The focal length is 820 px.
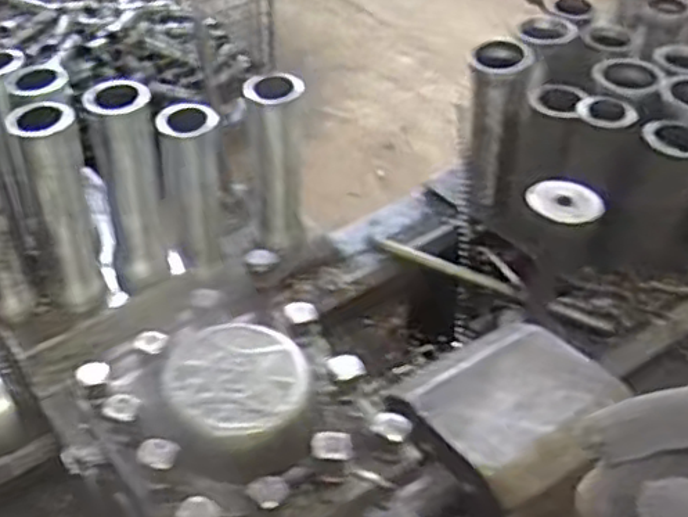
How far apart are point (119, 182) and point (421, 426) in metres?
0.312

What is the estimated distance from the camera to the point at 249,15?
2.310m

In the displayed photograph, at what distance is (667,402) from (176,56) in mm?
2130

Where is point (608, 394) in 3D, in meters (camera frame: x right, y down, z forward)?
(0.180, 0.094, 0.644)

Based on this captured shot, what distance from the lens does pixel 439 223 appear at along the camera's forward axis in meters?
0.956

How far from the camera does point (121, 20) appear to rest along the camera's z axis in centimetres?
215.7

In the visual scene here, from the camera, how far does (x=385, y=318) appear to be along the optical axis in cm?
94.9

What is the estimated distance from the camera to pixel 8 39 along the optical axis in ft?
6.989

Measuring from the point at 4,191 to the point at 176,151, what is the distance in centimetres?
16.0

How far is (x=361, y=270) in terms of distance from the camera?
89.0 centimetres

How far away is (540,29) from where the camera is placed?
0.896m

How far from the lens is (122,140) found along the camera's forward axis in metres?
0.659

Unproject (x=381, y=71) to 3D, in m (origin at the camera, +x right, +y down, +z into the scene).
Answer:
(0.104, -0.566, 2.540)

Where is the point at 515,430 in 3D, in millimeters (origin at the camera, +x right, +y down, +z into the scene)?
(113, 118, 618)

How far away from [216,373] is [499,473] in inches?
8.33

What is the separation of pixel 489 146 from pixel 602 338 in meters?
0.225

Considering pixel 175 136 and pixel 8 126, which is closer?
pixel 8 126

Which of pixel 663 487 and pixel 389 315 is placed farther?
pixel 389 315

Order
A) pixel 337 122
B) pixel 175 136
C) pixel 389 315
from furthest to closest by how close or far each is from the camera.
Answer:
pixel 337 122
pixel 389 315
pixel 175 136

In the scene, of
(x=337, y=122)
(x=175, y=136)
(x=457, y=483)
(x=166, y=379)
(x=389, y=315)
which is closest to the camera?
(x=166, y=379)

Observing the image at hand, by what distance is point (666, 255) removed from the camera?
89.5 cm

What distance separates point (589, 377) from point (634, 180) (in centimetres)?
25.6

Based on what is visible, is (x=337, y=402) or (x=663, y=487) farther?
(x=337, y=402)
